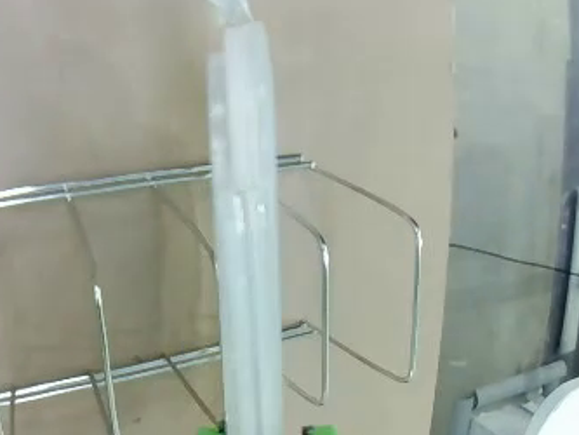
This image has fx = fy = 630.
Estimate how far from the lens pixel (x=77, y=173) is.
Looks like 0.251 meters.
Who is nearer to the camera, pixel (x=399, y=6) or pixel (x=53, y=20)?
Pixel (x=53, y=20) is closer to the camera.
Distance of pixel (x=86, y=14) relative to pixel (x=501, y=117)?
Estimated: 1.212 meters.
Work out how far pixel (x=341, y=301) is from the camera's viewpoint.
About 0.299 meters from the camera.
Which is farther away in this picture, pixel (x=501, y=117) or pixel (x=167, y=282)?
Pixel (x=501, y=117).
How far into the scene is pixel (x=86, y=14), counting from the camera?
Roughly 0.241 meters from the viewpoint.
